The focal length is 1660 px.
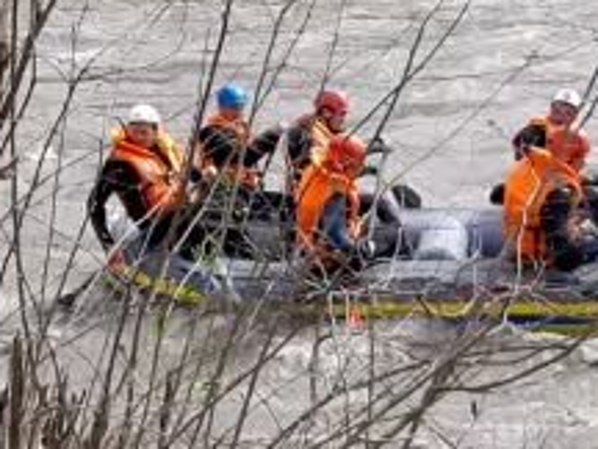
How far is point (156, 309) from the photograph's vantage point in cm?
385

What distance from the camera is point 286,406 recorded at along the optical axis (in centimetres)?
766

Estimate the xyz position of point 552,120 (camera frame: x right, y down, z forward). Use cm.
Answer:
(144, -59, 951)

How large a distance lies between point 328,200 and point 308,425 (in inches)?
177

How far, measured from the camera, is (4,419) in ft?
11.5

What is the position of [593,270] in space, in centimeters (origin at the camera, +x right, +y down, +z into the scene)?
(163, 25, 929)

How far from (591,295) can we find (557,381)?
1.70ft

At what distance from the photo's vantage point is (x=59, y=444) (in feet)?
11.8

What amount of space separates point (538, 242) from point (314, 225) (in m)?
1.45

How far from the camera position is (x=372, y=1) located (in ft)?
47.0

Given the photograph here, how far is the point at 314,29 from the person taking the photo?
1656 centimetres

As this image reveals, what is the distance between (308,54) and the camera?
16.7 meters

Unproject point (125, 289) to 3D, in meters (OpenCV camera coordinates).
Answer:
(-0.40, 0.15, 3.80)

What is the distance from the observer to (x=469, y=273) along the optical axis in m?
8.54

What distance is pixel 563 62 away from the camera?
17794 millimetres
